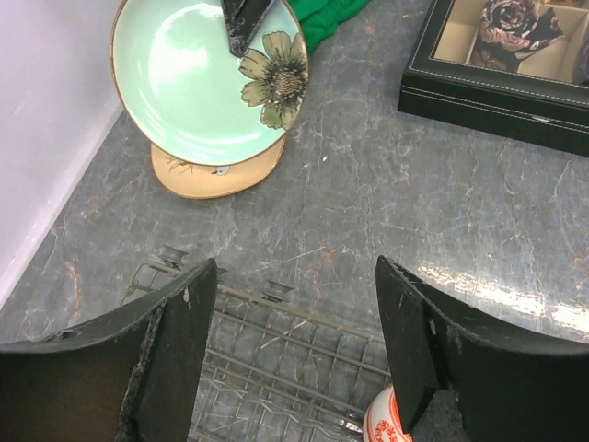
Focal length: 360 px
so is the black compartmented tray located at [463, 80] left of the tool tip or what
No

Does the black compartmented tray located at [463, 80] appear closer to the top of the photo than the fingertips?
Yes

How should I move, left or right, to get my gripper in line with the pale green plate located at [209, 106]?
Left

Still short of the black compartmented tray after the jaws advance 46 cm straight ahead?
No

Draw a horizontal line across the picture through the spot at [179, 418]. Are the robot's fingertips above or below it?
Above

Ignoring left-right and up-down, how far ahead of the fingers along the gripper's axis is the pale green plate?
29.3 cm

